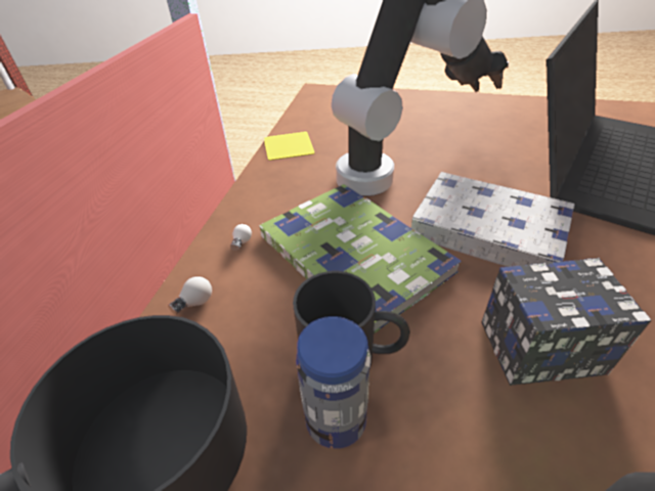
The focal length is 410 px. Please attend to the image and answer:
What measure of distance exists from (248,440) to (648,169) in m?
0.758

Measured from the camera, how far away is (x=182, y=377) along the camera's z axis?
45.2 cm

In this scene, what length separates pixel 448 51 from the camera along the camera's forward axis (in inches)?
22.38

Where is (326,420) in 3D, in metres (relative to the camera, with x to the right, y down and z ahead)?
(0.000, 0.149, 0.352)

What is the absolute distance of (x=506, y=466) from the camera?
0.378m

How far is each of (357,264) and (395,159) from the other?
1.022 feet

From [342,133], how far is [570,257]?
1.605 ft

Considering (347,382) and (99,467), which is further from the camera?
(99,467)

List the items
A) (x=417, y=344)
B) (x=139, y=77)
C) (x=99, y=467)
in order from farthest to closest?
(x=139, y=77) → (x=417, y=344) → (x=99, y=467)

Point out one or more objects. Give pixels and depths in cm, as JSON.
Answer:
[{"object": "tile", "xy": [288, 145], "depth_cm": 82.5}, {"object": "box", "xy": [560, 321], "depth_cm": 37.9}, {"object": "pot", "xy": [132, 414], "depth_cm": 42.3}, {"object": "book", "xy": [493, 222], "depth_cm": 58.0}]

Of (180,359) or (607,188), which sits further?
(607,188)

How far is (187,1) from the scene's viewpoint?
1384mm

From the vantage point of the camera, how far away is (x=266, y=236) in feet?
2.008

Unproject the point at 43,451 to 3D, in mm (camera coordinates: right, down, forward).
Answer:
(-239, 174, 349)

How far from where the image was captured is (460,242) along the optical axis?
57.8 centimetres

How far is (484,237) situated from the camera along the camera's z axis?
55.7cm

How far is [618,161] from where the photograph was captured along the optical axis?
72.2 cm

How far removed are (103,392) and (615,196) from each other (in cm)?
75.0
